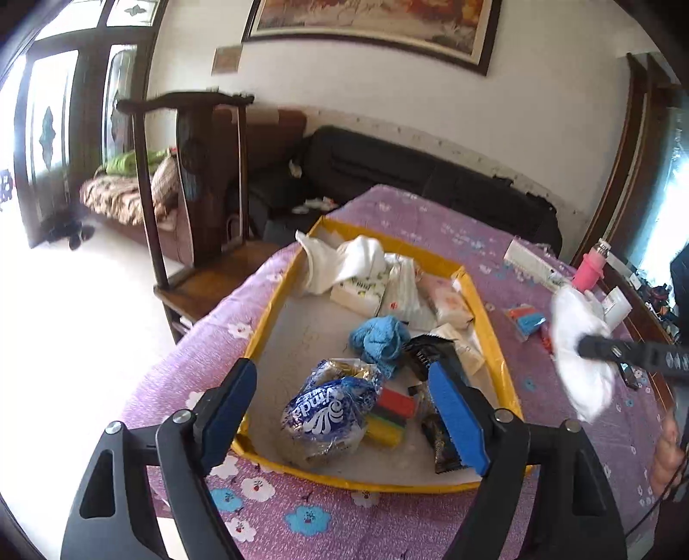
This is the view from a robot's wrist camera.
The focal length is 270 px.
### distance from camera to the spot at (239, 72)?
151.9 cm

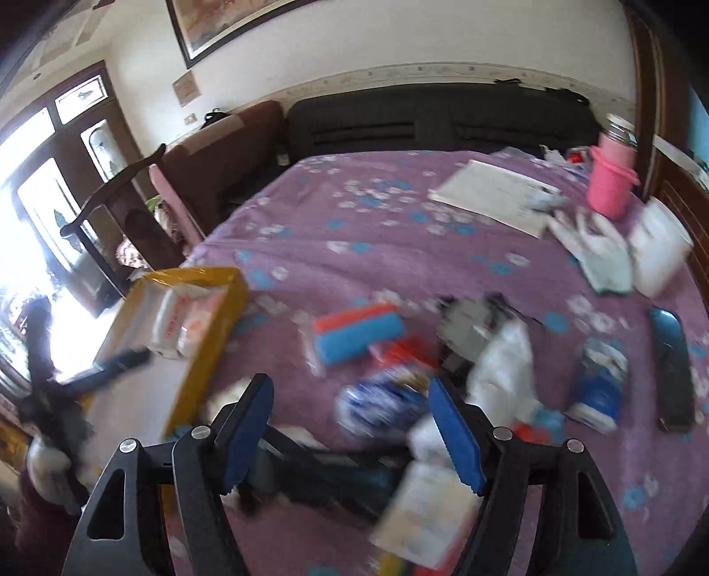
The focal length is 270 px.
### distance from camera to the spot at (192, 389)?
23.2 cm

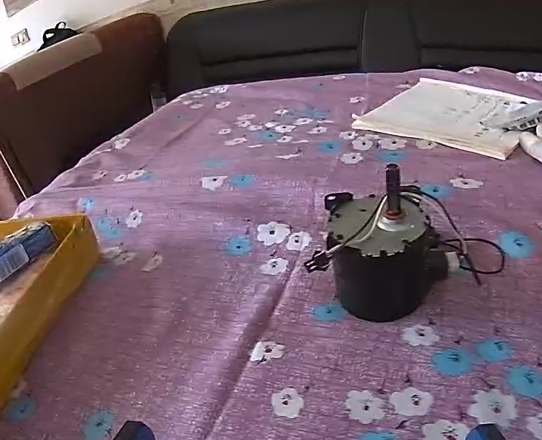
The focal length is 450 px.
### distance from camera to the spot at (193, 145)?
56.7 cm

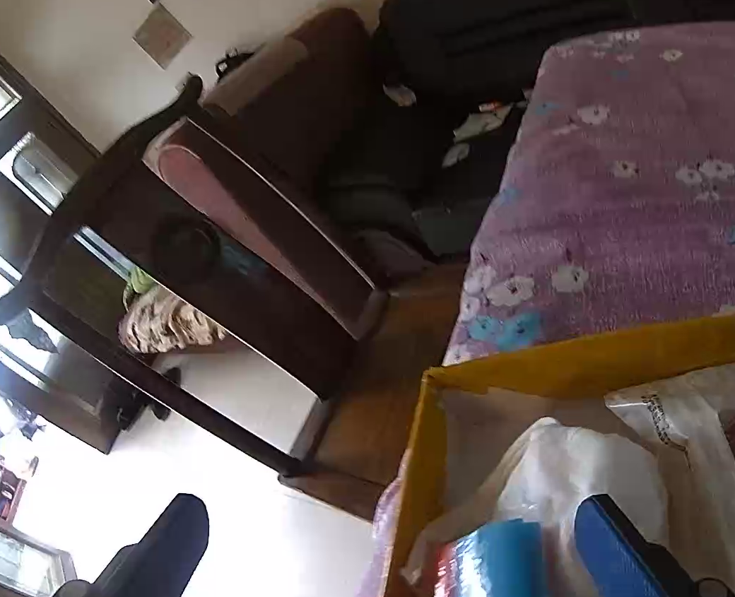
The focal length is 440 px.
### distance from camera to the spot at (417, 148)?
117.1 cm

